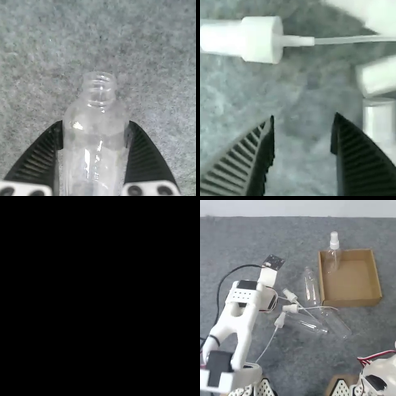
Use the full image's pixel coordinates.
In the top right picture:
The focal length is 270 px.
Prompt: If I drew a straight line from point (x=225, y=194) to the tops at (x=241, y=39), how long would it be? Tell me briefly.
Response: roughly 2.7 inches

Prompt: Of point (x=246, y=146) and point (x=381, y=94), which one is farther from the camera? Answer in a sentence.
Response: Point (x=381, y=94) is more distant.

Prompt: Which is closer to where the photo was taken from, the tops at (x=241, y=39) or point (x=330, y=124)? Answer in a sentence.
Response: The tops at (x=241, y=39) are the nearer one.

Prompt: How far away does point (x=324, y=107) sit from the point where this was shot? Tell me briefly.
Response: Depth: 5.9 inches.

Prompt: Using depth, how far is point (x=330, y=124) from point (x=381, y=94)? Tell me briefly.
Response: Approximately 1.3 inches.

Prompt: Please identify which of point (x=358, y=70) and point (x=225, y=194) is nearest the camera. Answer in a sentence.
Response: Point (x=225, y=194) is closer to the camera.

